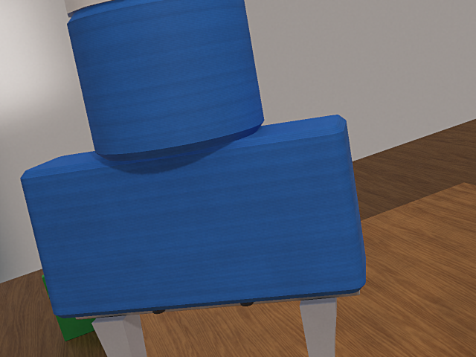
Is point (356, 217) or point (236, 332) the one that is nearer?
point (356, 217)

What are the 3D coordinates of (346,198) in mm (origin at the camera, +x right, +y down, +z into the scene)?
(36, 7, 211)

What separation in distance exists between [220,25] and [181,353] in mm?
606

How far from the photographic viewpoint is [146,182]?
223 millimetres

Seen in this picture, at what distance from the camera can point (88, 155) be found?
24.7 centimetres

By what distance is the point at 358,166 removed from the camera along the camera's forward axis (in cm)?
469.4

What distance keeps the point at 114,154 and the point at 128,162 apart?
0.011m

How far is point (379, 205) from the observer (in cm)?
373.5

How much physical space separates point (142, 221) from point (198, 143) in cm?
4.0

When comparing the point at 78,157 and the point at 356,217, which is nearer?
the point at 356,217

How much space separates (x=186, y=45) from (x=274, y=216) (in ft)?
0.209

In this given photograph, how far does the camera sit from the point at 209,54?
204 mm

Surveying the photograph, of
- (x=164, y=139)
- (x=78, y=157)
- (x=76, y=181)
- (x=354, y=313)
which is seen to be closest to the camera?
(x=164, y=139)

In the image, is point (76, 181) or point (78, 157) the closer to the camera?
point (76, 181)

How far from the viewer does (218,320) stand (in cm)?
81.2

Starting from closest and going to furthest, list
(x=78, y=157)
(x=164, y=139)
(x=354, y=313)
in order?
1. (x=164, y=139)
2. (x=78, y=157)
3. (x=354, y=313)

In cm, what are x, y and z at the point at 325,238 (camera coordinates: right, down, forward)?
(2.9, 2.0, 21.5)

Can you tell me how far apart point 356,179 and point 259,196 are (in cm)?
423.4

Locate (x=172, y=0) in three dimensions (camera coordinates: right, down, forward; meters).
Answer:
(-0.020, -0.055, 0.197)

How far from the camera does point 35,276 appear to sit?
4.191 metres

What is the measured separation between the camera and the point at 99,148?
21.9 centimetres

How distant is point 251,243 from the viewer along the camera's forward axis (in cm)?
22.0

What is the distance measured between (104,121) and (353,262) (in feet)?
0.315
